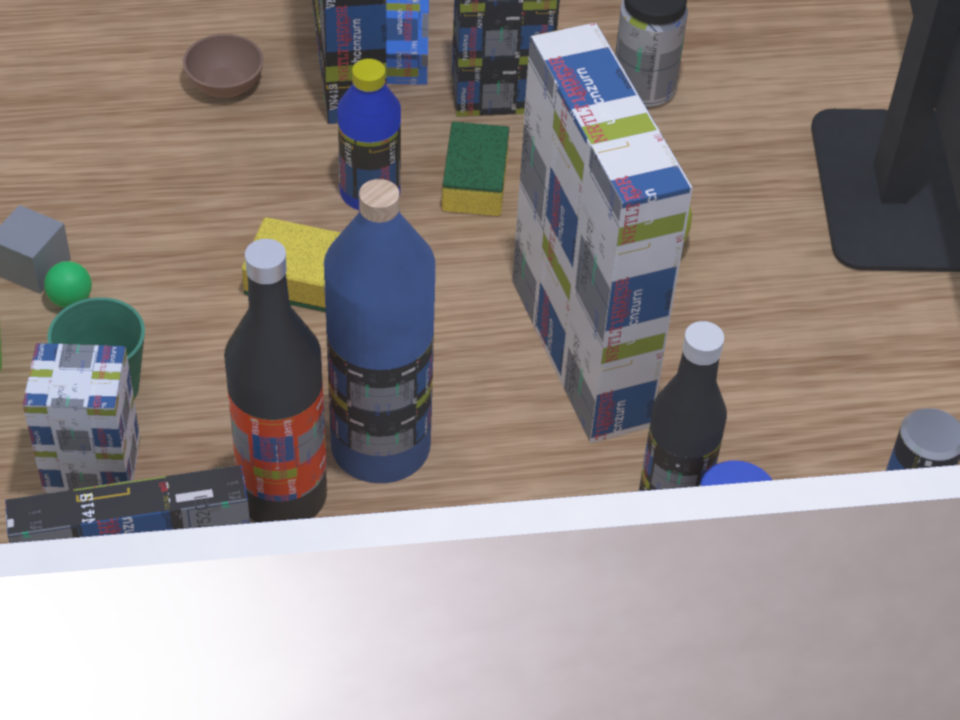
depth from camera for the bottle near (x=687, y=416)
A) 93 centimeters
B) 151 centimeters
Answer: B
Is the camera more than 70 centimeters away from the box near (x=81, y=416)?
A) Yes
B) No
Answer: A
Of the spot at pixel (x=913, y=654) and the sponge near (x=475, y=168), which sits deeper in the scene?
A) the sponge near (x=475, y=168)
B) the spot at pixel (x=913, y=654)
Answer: A
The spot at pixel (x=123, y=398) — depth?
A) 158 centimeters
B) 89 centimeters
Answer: A
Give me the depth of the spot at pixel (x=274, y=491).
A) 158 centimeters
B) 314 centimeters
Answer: A
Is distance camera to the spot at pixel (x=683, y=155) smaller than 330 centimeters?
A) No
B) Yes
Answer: B
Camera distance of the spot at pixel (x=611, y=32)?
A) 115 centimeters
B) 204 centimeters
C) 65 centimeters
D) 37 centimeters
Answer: B
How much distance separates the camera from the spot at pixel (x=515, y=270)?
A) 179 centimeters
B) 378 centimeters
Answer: A
